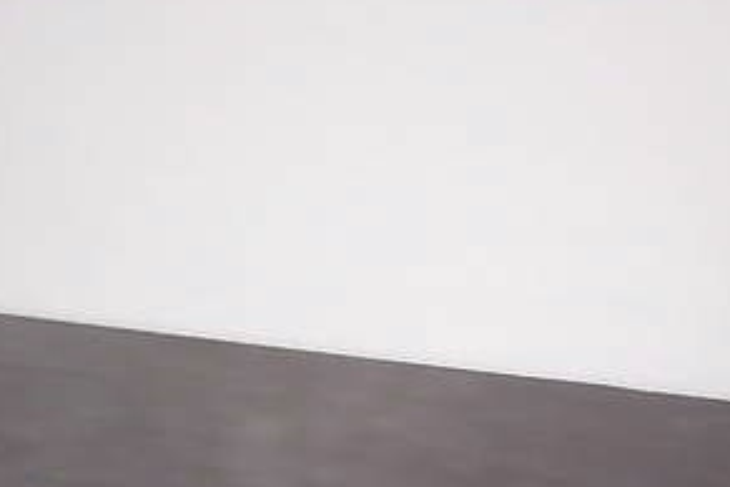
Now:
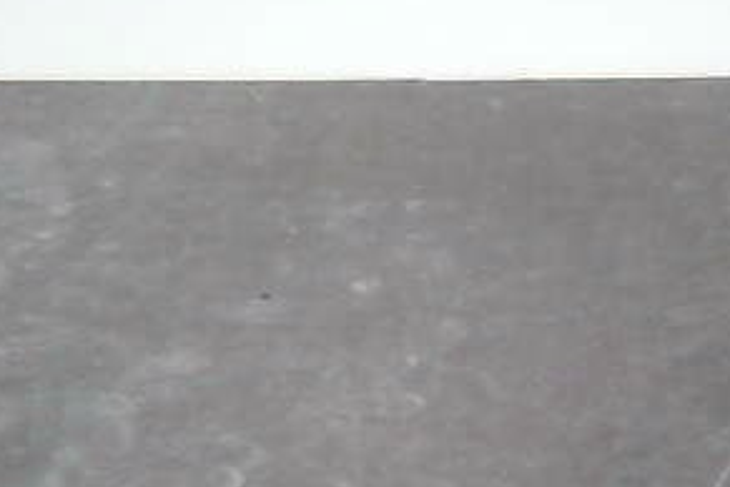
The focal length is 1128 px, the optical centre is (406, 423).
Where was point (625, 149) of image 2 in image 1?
out of view
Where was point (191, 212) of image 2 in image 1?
out of view
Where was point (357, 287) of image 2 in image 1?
out of view
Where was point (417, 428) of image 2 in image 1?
out of view
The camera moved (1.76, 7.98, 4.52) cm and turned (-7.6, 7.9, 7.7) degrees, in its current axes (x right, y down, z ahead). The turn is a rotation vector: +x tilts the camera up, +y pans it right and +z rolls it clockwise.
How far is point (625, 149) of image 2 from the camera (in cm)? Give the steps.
Same point in image 1: out of view, so can't triangulate
Depth by eye ≈ 60.2 cm
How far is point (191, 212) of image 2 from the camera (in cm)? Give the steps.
Same point in image 1: out of view, so can't triangulate
Depth by eye ≈ 54.2 cm
